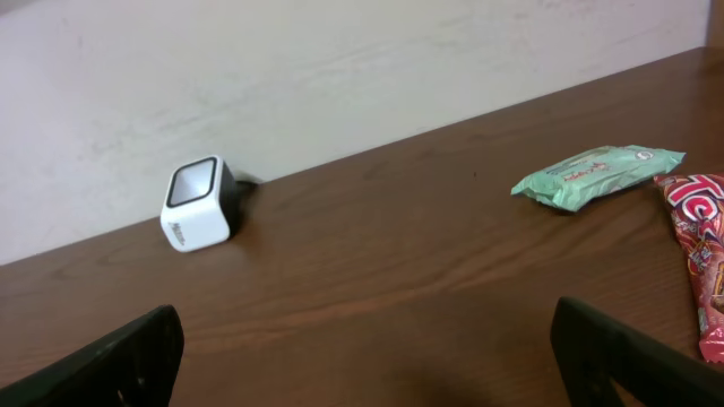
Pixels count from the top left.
Which way is the teal packet located at (x=594, y=175) from the fingertips, left or right, and how far? Use a full sentence.
Answer:
The TCP must translate sideways to align with the teal packet located at (x=594, y=175), by 8.3 inches to the right.
For the next grasp on the scanner located at (x=199, y=204), shift left or shift right? Use a full sentence.
Answer:
To grasp the scanner located at (x=199, y=204), the jaws have to slide left.
Tool tip moves 29 inches along its heading. Still short of the scanner located at (x=199, y=204) afterwards? Return a boolean.
Answer:
False
Tool tip moves 6 inches along its heading. Still short of the teal packet located at (x=594, y=175) afterwards? Return a boolean.
Answer:
True
